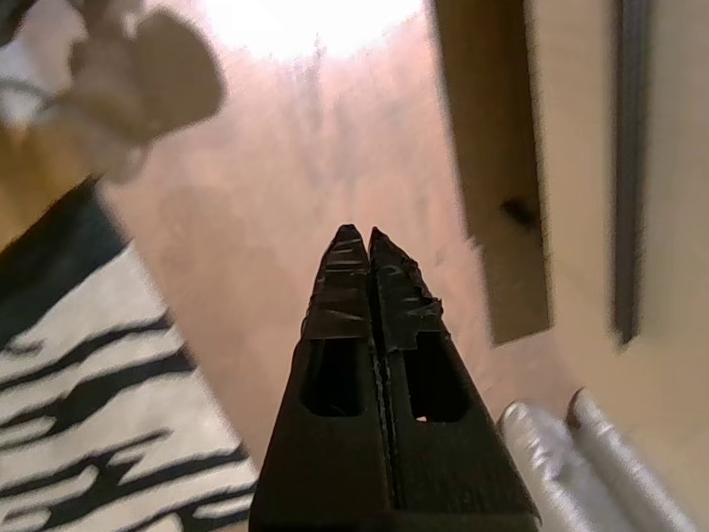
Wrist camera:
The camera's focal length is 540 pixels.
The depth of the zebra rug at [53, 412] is 66.4 cm.
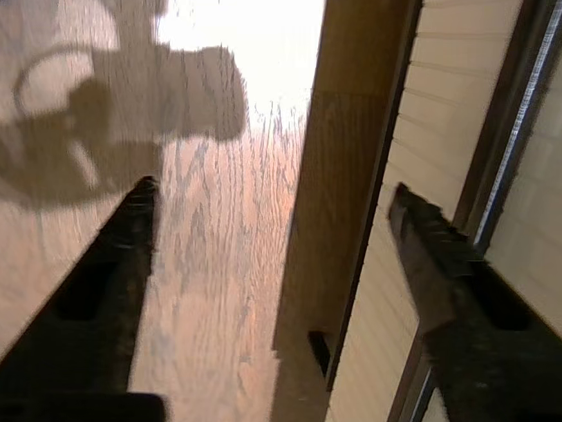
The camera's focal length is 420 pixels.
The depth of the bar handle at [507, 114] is 21.6 cm.
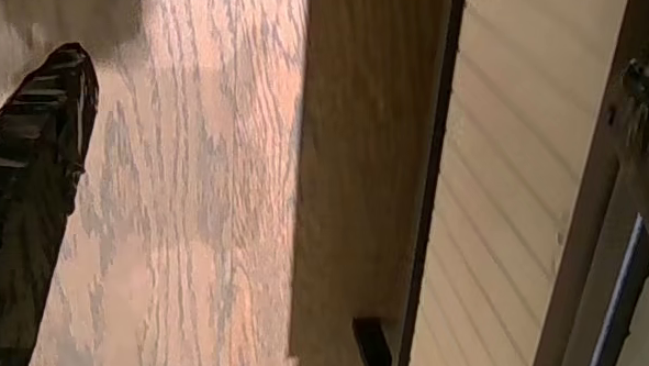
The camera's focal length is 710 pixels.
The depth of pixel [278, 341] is 55.5 cm.
